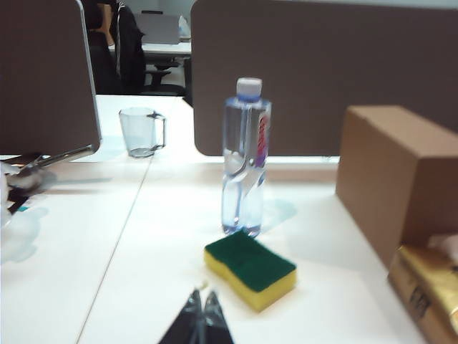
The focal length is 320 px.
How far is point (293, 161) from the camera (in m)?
0.787
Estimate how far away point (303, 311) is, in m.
0.373
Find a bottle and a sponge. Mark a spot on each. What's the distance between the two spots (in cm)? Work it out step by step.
Bottle: pixel (247, 112), depth ≈ 41.2 cm
Sponge: pixel (260, 275), depth ≈ 38.2 cm
Difference in the image plane ≈ 19.7 cm
Depth difference = 41.2 − 38.2 = 3.0 cm
Total distance = √(difference in the image plane² + depth difference²) = √(19.7² + 3.0²) = 19.9 cm
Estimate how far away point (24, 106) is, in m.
0.655
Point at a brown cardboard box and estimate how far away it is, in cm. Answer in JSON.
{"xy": [398, 172], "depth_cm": 40.0}
